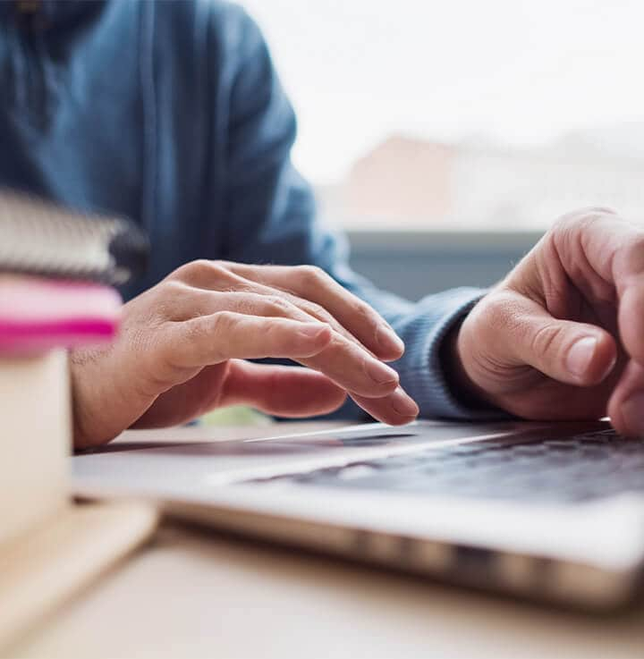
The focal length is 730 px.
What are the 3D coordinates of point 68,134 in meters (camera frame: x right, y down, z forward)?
(-0.26, -0.20, 0.76)

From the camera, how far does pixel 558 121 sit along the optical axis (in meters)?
1.31

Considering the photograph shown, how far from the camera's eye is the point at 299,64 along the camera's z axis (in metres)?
1.30

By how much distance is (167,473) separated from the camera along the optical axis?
0.27m

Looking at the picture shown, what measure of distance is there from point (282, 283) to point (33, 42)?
423mm

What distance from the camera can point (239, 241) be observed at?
2.94ft

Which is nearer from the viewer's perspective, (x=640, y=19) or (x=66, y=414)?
(x=66, y=414)

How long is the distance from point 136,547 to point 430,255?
1.06 m

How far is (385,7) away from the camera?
4.22 ft

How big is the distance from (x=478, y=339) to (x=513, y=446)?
18cm

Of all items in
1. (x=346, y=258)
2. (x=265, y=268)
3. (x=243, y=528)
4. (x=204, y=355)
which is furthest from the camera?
(x=346, y=258)

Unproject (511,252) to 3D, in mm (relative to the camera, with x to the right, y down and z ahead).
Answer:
(318, -129, 1225)

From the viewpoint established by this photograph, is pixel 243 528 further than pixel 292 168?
No

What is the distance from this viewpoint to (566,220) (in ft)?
1.59

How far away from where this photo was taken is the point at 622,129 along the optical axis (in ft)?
4.33

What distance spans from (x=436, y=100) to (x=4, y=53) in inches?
32.3

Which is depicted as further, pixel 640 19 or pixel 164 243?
pixel 640 19

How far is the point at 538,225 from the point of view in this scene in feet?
4.10

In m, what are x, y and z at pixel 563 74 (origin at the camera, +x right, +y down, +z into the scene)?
(0.42, -0.45, 1.28)

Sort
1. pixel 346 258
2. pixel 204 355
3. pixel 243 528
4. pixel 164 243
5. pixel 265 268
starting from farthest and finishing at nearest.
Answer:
pixel 346 258 → pixel 164 243 → pixel 265 268 → pixel 204 355 → pixel 243 528

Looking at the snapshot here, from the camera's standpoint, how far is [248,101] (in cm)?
94

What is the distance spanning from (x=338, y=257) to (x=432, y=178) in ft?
1.79

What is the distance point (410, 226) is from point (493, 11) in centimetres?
42
